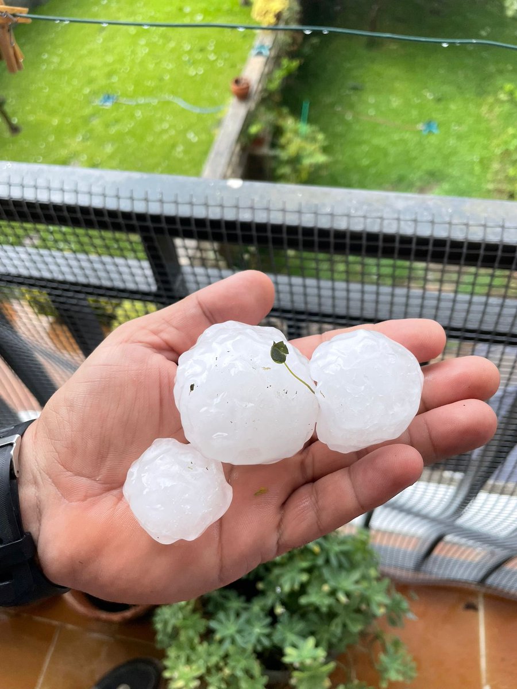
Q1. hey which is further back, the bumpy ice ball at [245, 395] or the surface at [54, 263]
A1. the surface at [54, 263]

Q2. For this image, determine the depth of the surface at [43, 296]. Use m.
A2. 0.393 meters

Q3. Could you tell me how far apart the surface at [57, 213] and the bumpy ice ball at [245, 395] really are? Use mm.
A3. 129 millimeters

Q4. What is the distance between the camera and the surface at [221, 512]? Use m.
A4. 0.286 meters

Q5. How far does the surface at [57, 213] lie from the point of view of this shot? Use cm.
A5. 33.8 centimeters

